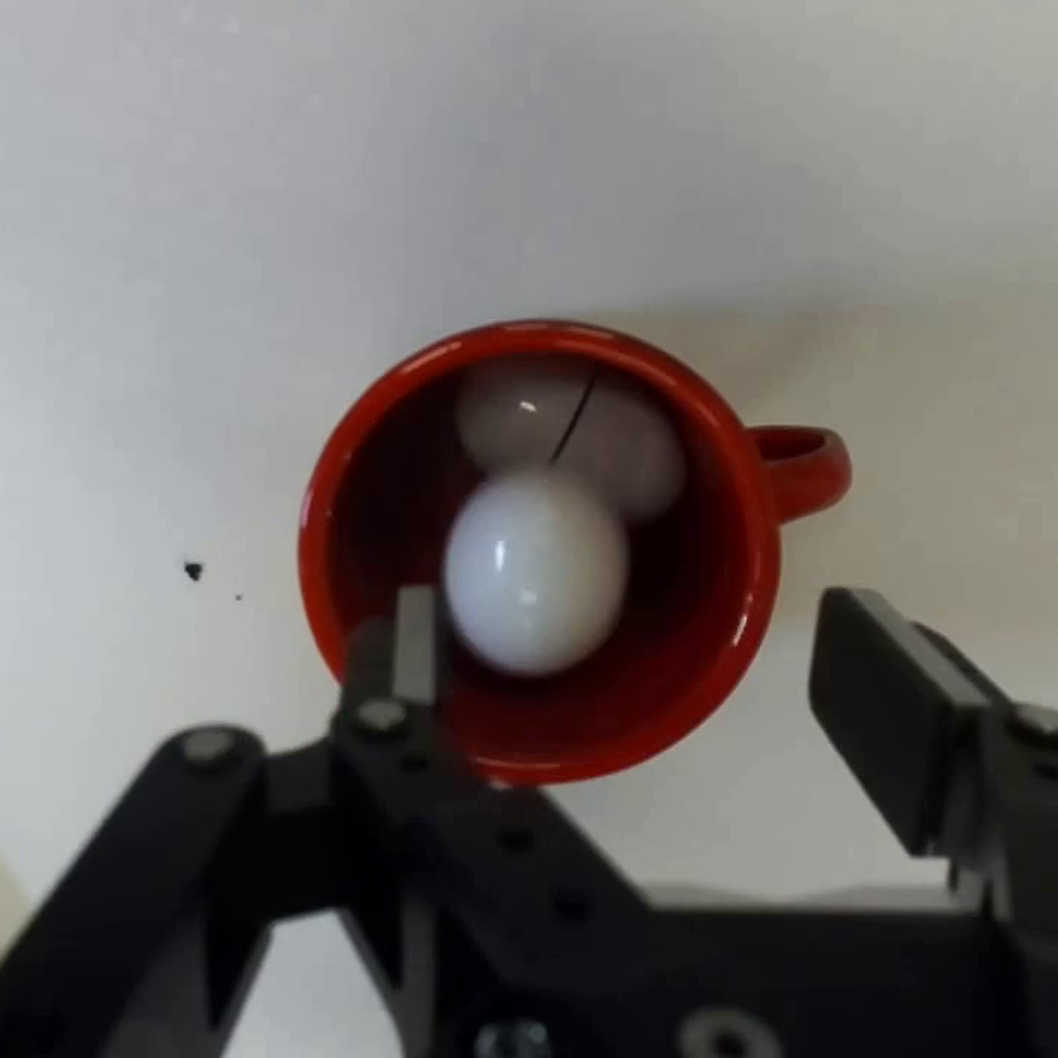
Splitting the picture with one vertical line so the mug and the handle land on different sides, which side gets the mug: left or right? left
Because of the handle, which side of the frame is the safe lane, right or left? left
